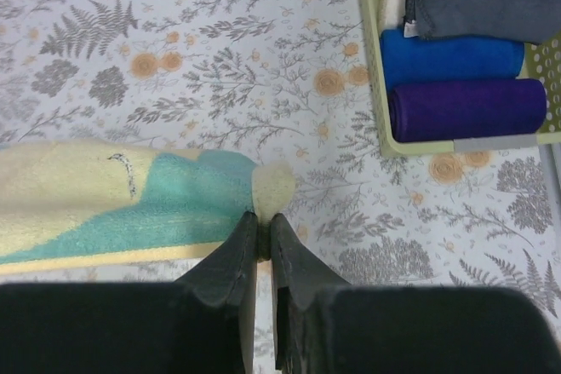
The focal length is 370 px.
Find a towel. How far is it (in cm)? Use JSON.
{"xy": [442, 110], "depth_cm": 39.1}
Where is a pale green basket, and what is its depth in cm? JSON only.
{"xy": [557, 59], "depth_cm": 40.6}
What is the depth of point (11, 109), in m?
0.540
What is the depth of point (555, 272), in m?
0.416
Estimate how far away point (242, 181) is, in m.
0.146
